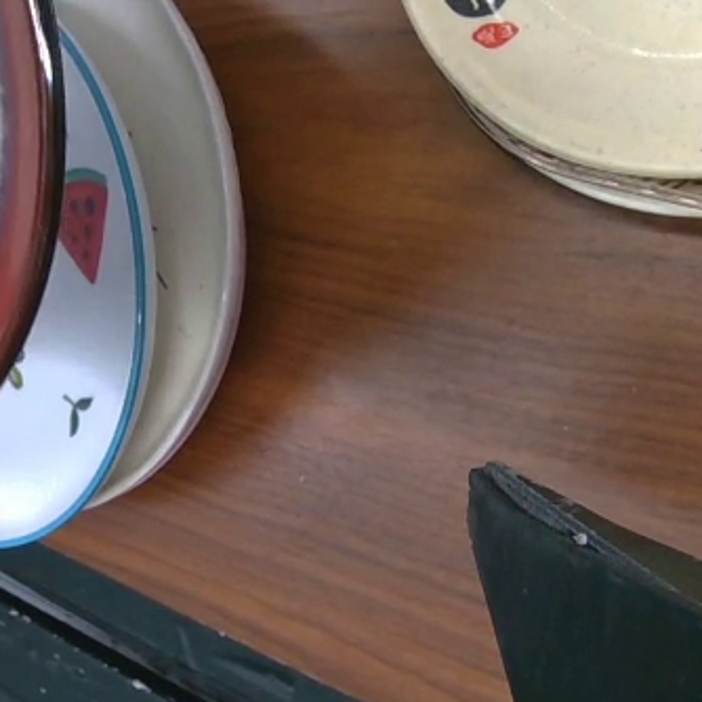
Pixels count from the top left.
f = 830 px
fingertips → the pale plate at (116,9) (metres): 0.161
